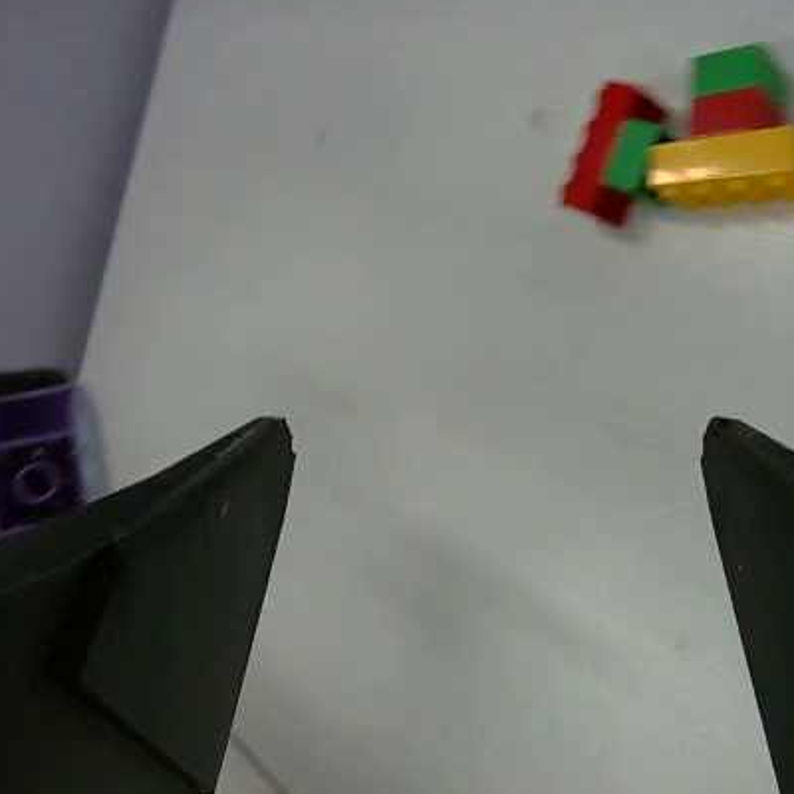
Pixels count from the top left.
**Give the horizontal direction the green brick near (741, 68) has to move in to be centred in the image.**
left

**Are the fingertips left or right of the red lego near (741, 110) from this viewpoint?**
left

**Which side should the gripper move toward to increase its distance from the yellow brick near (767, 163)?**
left

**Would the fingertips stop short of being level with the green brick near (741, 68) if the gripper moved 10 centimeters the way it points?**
yes

